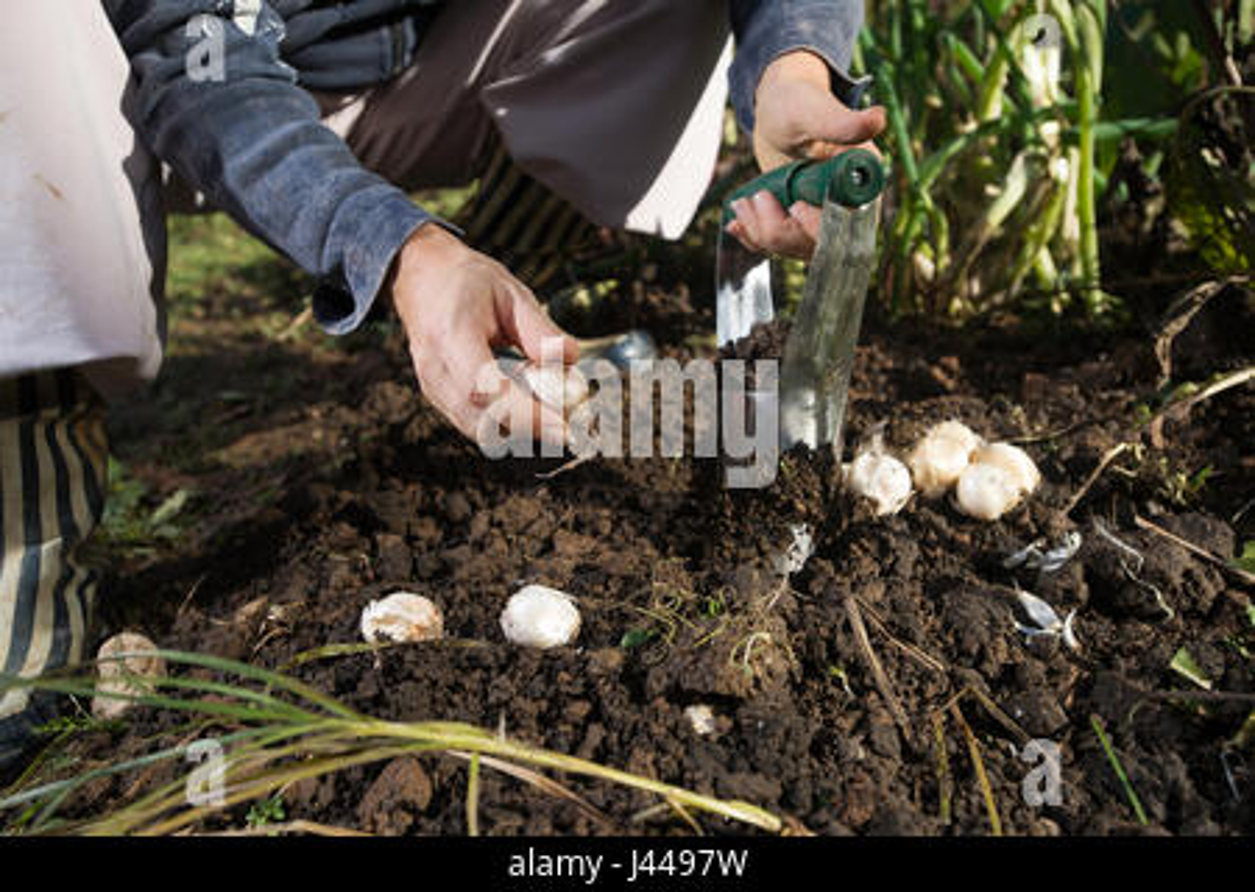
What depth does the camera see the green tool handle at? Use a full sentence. The picture puts the green tool handle at a depth of 846 millimetres.
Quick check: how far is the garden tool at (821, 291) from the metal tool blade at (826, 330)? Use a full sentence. Measured in 3D, the distance from the garden tool at (821, 291) to the metal tool blade at (826, 330) is 29 millimetres.
